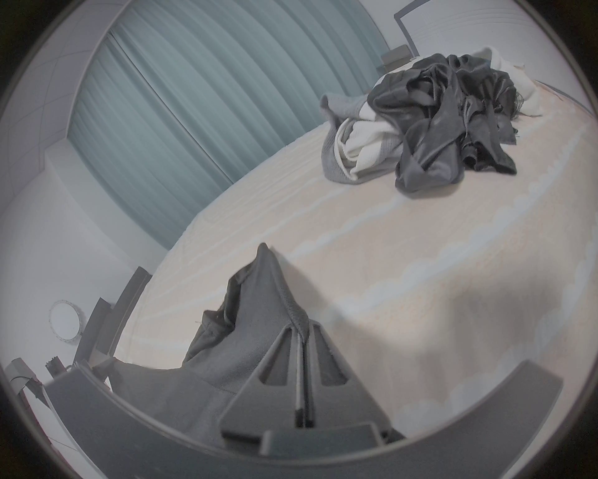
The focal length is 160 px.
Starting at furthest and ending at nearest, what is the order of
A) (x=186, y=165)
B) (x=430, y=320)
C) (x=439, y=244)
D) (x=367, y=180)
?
(x=186, y=165)
(x=367, y=180)
(x=439, y=244)
(x=430, y=320)

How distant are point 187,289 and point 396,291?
1.206 ft

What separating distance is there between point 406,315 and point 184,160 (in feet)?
5.67

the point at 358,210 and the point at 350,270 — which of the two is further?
the point at 358,210

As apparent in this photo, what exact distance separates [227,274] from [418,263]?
241mm

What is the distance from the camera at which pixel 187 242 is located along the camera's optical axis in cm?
64.3

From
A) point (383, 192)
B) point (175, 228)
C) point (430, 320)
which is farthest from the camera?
point (175, 228)

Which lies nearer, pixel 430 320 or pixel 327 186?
pixel 430 320

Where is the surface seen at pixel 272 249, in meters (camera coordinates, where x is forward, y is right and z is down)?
(0.208, -0.034, 0.013)

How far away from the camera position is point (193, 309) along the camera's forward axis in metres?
0.23

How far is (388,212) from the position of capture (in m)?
0.14

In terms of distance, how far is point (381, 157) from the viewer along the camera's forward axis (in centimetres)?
15.8

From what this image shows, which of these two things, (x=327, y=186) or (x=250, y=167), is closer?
(x=327, y=186)

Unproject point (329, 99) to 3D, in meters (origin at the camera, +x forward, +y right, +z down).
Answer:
(0.196, 0.047, -0.214)

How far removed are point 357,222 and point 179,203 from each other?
191.2cm

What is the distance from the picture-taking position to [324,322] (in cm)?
10.8

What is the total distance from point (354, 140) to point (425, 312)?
18.9 cm

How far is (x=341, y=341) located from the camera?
9.3 centimetres

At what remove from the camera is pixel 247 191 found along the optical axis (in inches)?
21.11

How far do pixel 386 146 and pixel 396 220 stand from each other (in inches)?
3.46

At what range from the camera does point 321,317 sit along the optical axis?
0.368ft

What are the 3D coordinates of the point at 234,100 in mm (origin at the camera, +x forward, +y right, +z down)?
(914, -478, -1025)

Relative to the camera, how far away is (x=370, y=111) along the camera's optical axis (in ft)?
0.47
